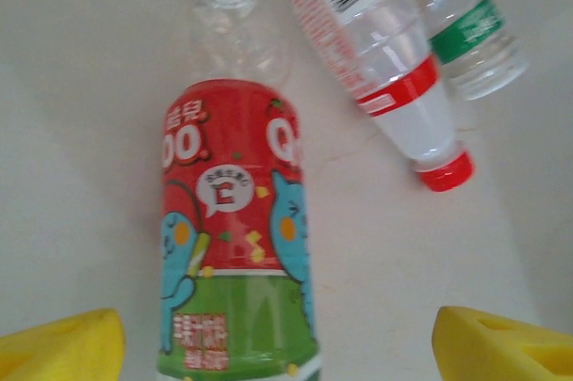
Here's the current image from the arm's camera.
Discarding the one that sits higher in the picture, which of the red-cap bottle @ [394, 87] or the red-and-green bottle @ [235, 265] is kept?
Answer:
The red-and-green bottle
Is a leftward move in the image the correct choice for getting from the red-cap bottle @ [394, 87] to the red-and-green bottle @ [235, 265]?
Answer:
Yes
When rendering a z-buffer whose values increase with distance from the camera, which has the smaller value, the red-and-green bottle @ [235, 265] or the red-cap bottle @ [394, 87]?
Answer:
The red-and-green bottle
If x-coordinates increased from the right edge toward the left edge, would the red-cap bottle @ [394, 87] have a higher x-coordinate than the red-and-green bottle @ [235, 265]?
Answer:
No
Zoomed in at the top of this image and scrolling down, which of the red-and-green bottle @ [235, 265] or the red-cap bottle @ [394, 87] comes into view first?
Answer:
The red-cap bottle
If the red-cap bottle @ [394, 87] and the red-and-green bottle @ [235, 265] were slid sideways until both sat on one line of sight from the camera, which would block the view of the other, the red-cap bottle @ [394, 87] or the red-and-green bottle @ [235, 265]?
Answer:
The red-and-green bottle
